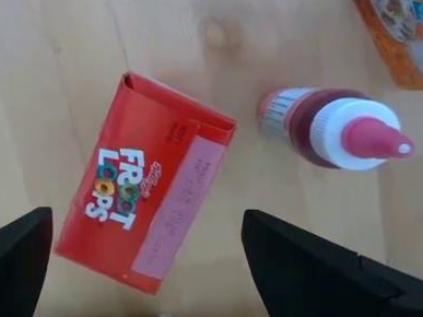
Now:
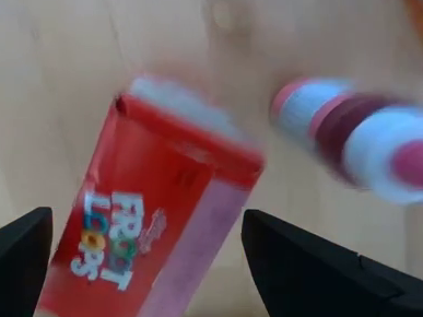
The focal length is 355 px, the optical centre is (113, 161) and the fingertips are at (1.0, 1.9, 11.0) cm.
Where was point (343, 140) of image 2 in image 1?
[309, 125]
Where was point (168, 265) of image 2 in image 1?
[163, 207]
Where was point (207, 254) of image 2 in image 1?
[193, 200]
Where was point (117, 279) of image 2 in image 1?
[123, 219]
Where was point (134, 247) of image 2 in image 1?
[137, 192]
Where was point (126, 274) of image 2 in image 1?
[130, 216]
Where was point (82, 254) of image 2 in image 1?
[95, 199]
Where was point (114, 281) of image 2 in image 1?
[120, 221]
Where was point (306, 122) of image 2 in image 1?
[282, 117]
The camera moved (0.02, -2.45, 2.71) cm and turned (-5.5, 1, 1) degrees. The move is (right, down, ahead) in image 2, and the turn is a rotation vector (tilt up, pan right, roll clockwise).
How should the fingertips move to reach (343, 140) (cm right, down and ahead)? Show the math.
Same point in image 1: (309, 125)
Lens distortion: small
Corrected for the turn = (309, 125) rotated by (5.5, -1, -1) degrees = (303, 87)
Parallax in y = 87 - 140 = -53 px
Pixels from centre = 87 - 161 = -74 px
Depth = (focal length * move down - pixels from centre * move ahead) / parallax = (355 * (-2.45) - (-74) * 2.71) / (-53) = (-869.75 - (-200.54)) / (-53) = -669.21 / (-53) = 12.6 cm
Right of the camera = (x - centre x) * depth / focal length = (343 - 113) * 12.6 / 355 = 8.2 cm
Down from the camera = (y - centre y) * depth / focal length = (140 - 161) * 12.6 / 355 = -0.7 cm
Offset = (right, down, depth) - fingertips = (8.2, -0.7, 12.6) - (1.0, 1.9, 11.0) = (7.2, -2.6, 1.6) cm
Between the fingers? no
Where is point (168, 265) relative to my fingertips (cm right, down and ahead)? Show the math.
Same point in image 1: (163, 207)
Lens distortion: small
Corrected for the turn = (163, 207) rotated by (5.5, -1, -1) degrees = (157, 172)
Parallax in y = 172 - 265 = -93 px
Pixels from centre = 172 - 161 = 11 px
Depth = (focal length * move down - pixels from centre * move ahead) / parallax = (355 * (-2.45) - 11 * 2.71) / (-93) = (-869.75 - 29.81) / (-93) = -899.56 / (-93) = 9.7 cm
Right of the camera = (x - centre x) * depth / focal length = (168 - 113) * 9.7 / 355 = 1.5 cm
Down from the camera = (y - centre y) * depth / focal length = (265 - 161) * 9.7 / 355 = 2.8 cm
Offset = (right, down, depth) - fingertips = (1.5, 2.8, 9.7) - (1.0, 1.9, 11.0) = (0.5, 0.9, -1.3) cm
Between the fingers? yes
